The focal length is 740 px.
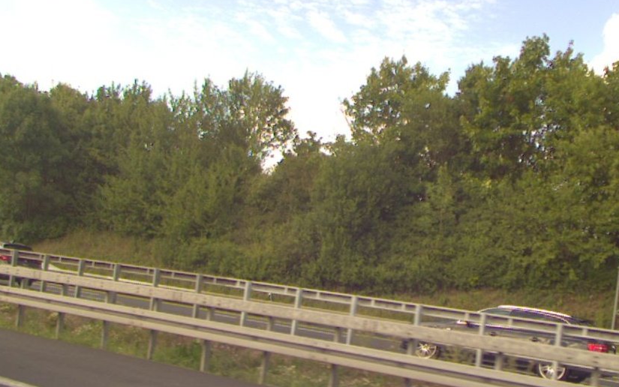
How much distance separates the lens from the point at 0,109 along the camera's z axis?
4954 cm

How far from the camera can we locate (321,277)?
36.7m

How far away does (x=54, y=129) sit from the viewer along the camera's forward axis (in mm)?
51186

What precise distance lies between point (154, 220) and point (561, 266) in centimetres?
2722

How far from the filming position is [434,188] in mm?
35024

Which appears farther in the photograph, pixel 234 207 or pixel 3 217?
pixel 3 217

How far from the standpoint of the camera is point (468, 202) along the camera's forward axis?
36303 mm

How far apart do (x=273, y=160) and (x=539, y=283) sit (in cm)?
2063

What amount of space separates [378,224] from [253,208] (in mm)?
9957

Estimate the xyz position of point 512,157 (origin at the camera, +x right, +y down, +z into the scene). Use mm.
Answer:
(9898, -1704, 36008)

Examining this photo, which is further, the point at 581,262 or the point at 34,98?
the point at 34,98

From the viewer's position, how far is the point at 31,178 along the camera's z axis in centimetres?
4812

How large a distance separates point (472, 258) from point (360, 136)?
37.6 feet

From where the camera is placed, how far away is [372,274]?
3469 cm

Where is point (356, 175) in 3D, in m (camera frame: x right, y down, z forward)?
(2.34, -0.78, 36.28)

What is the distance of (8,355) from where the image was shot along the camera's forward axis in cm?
1080

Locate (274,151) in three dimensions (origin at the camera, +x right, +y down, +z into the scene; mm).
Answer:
(-2245, -2576, 49555)

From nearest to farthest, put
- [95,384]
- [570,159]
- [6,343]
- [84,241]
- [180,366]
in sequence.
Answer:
1. [95,384]
2. [6,343]
3. [180,366]
4. [570,159]
5. [84,241]

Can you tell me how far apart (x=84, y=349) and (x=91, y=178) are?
132ft

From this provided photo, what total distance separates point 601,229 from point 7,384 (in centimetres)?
2680

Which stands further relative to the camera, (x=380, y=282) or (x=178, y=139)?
(x=178, y=139)

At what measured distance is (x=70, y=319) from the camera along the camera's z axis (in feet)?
56.8

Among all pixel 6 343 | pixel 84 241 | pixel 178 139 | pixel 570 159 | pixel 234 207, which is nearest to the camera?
pixel 6 343
